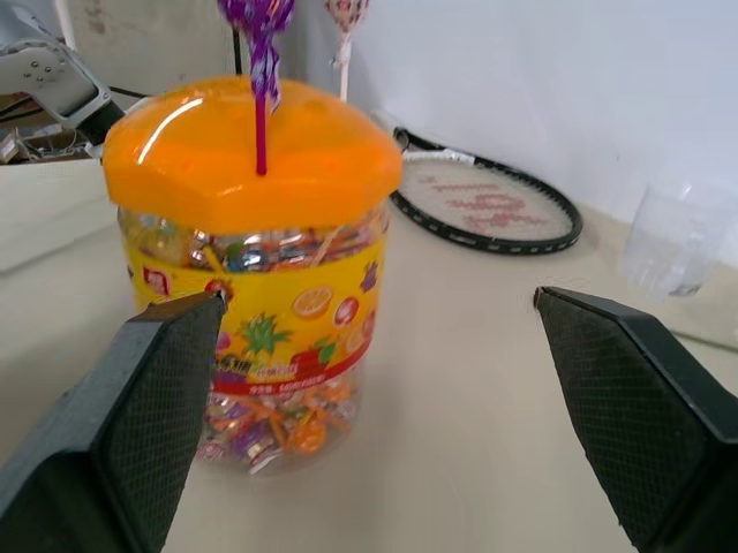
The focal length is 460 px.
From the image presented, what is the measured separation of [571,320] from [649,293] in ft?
1.707

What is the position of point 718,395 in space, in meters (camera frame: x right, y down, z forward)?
(0.049, 0.017, 0.061)

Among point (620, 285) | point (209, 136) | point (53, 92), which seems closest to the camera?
point (209, 136)

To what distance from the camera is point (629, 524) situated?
70 mm

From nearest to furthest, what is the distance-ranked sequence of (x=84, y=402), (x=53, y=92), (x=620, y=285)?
(x=84, y=402)
(x=53, y=92)
(x=620, y=285)

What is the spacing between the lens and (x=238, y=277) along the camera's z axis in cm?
21.2

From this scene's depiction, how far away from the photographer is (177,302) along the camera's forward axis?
3.62 inches

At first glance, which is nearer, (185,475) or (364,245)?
(185,475)

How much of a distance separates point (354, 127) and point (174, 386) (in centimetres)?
17.7

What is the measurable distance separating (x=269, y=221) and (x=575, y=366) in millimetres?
142

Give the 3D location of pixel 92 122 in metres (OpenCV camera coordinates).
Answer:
(-0.231, -0.131, 0.392)

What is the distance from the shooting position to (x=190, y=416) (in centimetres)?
8.1

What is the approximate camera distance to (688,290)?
19.91 inches

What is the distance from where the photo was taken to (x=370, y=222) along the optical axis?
22.9 cm

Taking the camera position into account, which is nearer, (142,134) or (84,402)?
(84,402)

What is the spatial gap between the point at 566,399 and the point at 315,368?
18.3 centimetres

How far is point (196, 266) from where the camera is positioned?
8.41 inches

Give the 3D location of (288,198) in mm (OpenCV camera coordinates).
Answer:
(-30, -32, 194)

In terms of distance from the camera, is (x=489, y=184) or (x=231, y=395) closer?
(x=231, y=395)

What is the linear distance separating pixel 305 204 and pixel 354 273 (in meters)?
0.053

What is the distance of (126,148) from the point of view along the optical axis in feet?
0.670

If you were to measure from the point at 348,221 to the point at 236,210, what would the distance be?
0.052 metres

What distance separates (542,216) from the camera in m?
0.648
